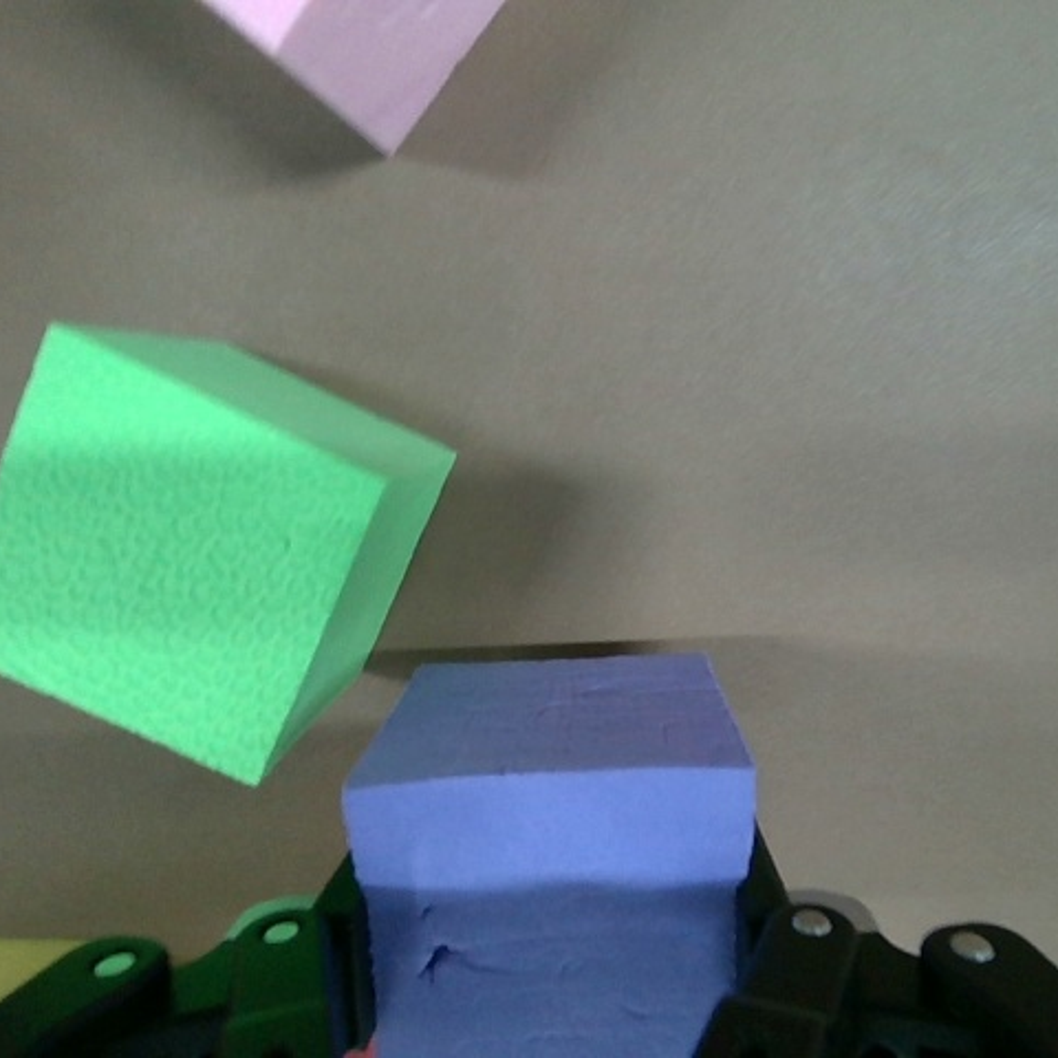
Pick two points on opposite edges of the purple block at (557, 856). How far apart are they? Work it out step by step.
True size ≈ 5.7 cm
Endpoints: (355, 856), (748, 856)
Apparent size = 748 - 355 = 393 px
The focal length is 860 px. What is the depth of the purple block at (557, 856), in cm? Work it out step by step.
Distance from the camera = focal length · true size / apparent size = 860 · 5.7 / 393 = 12.5 cm
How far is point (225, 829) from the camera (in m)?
0.216
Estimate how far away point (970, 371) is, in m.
0.195
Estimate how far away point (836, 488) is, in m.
0.200
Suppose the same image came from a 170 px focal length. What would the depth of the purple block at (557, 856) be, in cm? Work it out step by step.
Distance from the camera = focal length · true size / apparent size = 170 · 5.7 / 393 = 2.5 cm
